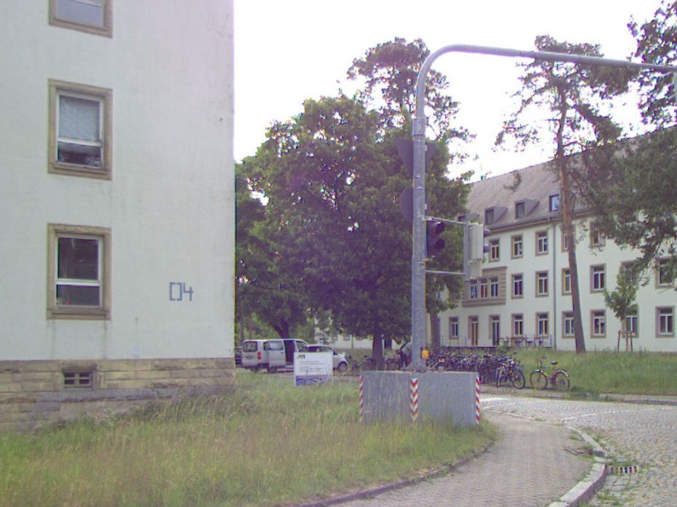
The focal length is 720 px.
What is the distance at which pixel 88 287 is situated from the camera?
20928mm

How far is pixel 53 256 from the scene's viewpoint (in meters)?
20.5

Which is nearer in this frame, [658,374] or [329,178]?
[658,374]

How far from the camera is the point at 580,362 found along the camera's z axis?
27200 millimetres

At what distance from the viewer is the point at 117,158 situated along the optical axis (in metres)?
18.7

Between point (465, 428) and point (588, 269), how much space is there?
5149 centimetres

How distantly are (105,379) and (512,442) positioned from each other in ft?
37.4

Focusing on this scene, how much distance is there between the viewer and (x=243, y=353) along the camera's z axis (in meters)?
40.7

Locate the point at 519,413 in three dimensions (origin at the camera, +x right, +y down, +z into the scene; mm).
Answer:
(3760, 3203, 14692)

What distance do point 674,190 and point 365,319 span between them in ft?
50.2

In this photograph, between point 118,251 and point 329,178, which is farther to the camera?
point 329,178

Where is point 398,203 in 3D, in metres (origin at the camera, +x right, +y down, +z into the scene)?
(1.00, -0.78, 12.10)

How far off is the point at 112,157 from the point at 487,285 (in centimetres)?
5427

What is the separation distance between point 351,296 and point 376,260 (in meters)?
5.63

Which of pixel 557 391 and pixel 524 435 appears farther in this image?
pixel 557 391

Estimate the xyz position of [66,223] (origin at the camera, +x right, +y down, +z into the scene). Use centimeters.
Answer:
(-674, -70, 1781)

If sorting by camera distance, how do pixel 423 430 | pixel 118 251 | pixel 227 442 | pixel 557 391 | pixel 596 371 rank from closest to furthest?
pixel 227 442 → pixel 423 430 → pixel 118 251 → pixel 557 391 → pixel 596 371

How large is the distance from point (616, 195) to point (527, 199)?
4152 centimetres

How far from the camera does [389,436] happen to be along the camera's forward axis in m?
8.83

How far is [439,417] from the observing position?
10.4 m

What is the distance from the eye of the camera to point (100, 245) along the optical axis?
18.2m

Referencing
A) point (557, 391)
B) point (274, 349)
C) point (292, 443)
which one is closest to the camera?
point (292, 443)

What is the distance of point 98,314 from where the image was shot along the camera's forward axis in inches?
711
